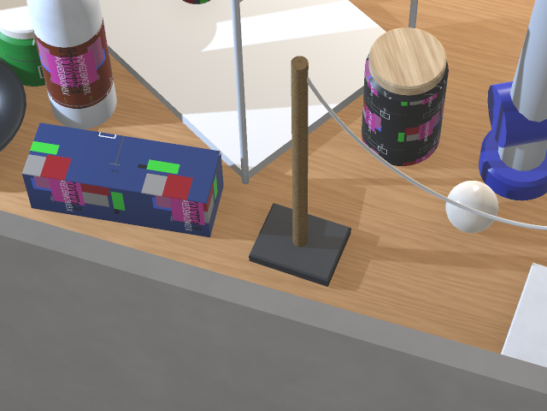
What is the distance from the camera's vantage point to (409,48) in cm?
163.8

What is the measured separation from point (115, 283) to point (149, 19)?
2.414ft

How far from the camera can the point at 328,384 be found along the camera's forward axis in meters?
1.176

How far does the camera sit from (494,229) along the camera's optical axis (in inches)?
66.40

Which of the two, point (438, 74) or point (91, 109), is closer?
point (438, 74)

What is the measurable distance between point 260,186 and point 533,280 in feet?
1.050

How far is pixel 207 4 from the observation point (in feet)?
6.052

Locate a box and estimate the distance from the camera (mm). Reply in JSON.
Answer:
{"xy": [124, 179], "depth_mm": 1646}

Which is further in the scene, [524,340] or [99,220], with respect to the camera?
[99,220]

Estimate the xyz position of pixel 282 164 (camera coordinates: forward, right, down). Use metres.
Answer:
(1.737, 0.010, -0.046)

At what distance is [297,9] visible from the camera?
1.838 meters

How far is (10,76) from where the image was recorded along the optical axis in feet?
5.776

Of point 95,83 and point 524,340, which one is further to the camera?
point 95,83

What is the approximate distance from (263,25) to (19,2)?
11.38 inches

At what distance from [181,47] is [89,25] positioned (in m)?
0.200

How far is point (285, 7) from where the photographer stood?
1841 millimetres

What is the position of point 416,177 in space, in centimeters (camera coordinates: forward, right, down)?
(172.5, 16.0, -3.1)

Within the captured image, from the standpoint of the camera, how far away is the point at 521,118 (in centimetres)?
160.1
